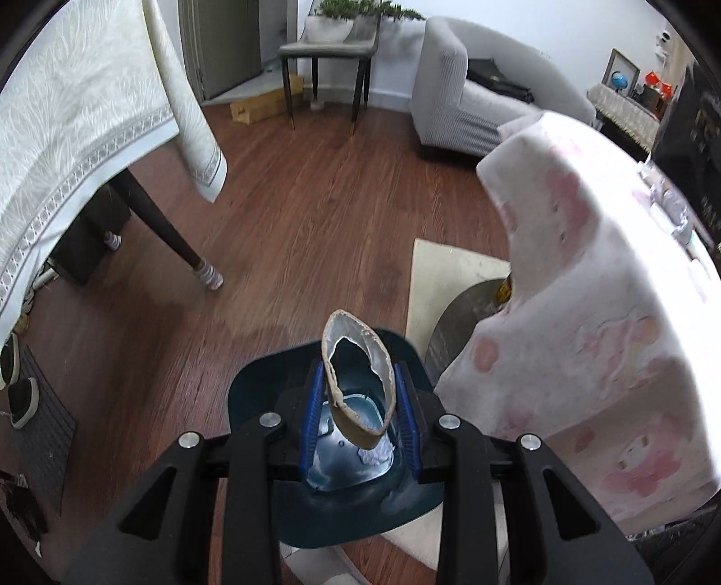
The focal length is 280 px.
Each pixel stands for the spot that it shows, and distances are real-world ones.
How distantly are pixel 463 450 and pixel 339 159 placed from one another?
1.107 meters

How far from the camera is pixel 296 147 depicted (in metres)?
1.034

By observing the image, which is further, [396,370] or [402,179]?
[402,179]

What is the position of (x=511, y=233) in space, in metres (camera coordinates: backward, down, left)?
(-0.224, -0.059, -0.141)

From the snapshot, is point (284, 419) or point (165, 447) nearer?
point (284, 419)

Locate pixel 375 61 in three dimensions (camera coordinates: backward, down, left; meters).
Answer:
(-1.116, -1.310, -0.093)

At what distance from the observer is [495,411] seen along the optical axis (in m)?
0.195

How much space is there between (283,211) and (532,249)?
76.2 cm

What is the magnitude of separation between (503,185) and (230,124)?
1.536 m

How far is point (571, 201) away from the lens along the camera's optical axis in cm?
12.9

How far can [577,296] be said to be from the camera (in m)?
0.116

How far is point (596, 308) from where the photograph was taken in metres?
0.106

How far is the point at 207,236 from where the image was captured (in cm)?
74.7

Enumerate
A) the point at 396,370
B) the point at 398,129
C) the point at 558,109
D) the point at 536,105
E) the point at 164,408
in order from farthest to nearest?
1. the point at 398,129
2. the point at 536,105
3. the point at 558,109
4. the point at 164,408
5. the point at 396,370

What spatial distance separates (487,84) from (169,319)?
4.594 feet

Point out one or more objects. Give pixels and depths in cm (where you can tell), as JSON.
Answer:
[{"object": "dark teal bin", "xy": [253, 392], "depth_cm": 31.4}, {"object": "desk", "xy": [600, 288]}]

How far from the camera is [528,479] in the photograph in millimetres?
48

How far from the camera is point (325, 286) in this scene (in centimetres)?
68.2
